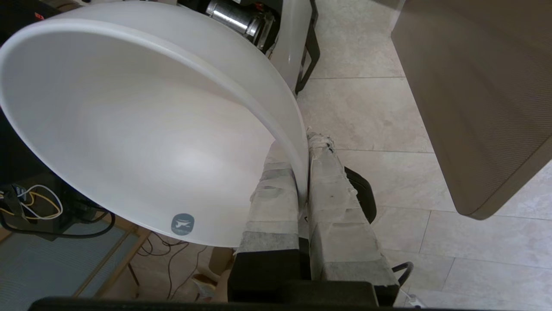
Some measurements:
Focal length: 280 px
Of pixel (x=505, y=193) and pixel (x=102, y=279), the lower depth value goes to pixel (x=505, y=193).
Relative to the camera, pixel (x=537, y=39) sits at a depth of 260 millimetres.
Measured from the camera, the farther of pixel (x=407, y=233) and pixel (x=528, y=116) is pixel (x=407, y=233).
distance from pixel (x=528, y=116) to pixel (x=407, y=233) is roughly 1450 millimetres
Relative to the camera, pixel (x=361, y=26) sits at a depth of 1006 millimetres.
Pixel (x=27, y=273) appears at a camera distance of 1594 millimetres.
